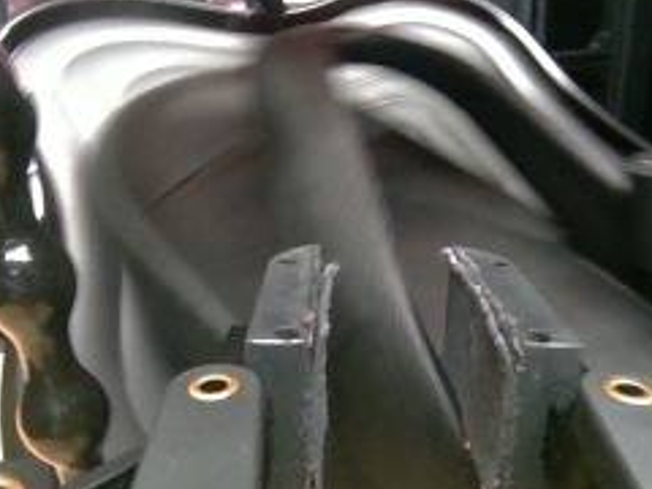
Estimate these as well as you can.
Question: Does pixel 25,400 or pixel 101,338 sit farther from the camera?
Answer: pixel 101,338

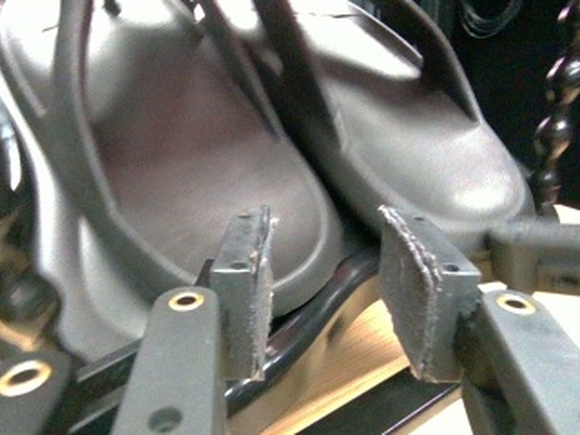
Question: Does pixel 363,111 or pixel 435,263 sit farther from the camera?
Answer: pixel 363,111

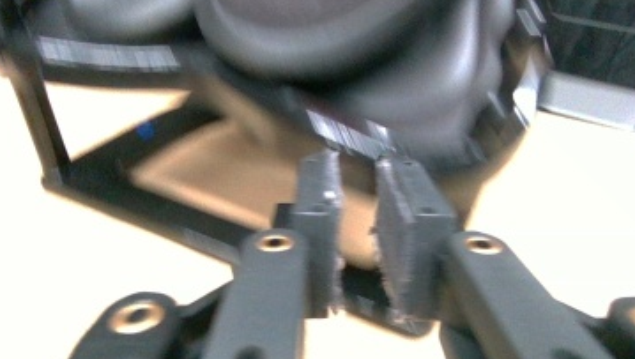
Question: Does pixel 596,133 or pixel 367,285 sit farther from the camera?
Answer: pixel 596,133

